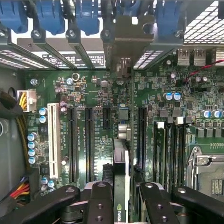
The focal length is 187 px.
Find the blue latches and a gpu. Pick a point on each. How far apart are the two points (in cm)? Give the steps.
Blue latches: at (85, 15), depth: about 9.4 cm
Gpu: at (121, 162), depth: about 13.1 cm
Difference in the image plane: about 8.7 cm
Depth difference = 13.1 - 9.4 = 3.7 cm
Total distance = sqrt(difference in the image plane^2 + depth difference^2) = sqrt(8.7^2 + 3.7^2) = 9.5 cm
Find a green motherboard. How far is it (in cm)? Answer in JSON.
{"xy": [189, 91], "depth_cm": 21.9}
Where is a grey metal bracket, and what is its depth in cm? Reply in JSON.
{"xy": [125, 39], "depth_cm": 10.6}
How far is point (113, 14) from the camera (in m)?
0.103
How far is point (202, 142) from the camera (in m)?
0.225
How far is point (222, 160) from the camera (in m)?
0.224
